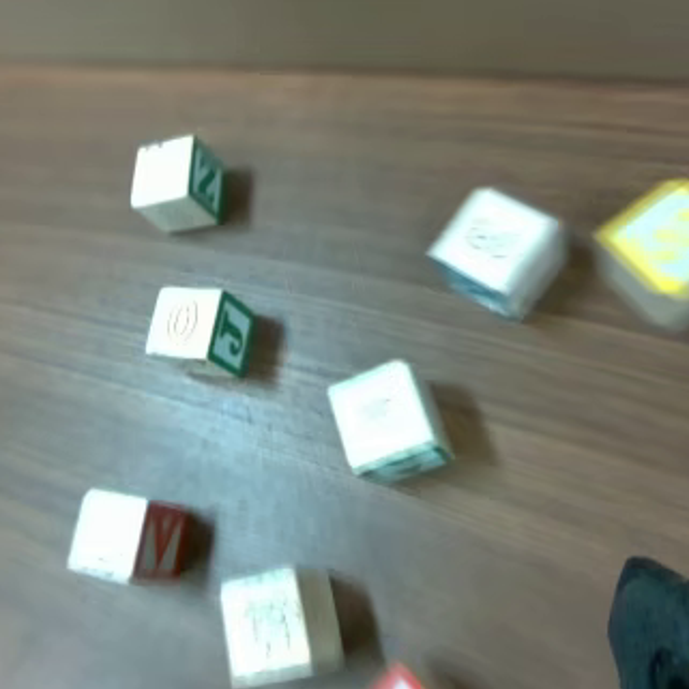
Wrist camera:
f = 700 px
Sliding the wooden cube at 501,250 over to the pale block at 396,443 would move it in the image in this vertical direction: down.
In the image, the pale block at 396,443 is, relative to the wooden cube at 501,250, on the left.
